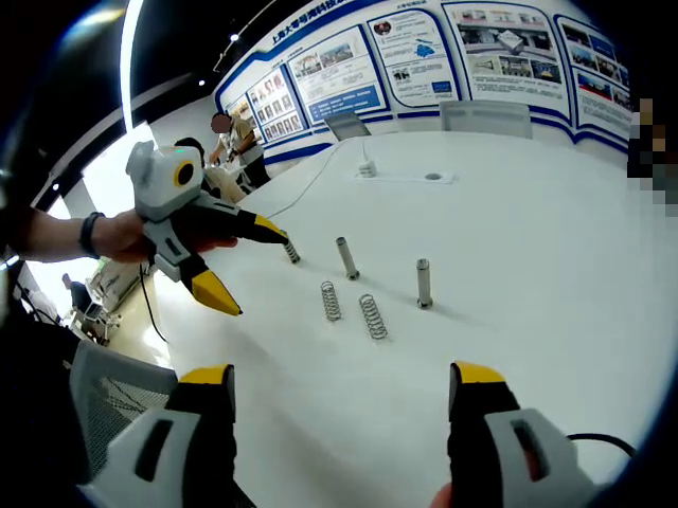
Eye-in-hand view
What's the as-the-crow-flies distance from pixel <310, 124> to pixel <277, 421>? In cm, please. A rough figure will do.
roughly 316 centimetres
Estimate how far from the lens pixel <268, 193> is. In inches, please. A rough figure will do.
roughly 28 inches
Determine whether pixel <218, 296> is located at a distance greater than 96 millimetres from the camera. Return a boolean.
true
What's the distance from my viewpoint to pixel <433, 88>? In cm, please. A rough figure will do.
roughly 144 centimetres
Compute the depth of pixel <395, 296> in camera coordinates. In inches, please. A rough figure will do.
roughly 9 inches
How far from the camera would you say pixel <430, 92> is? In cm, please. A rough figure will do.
roughly 149 centimetres
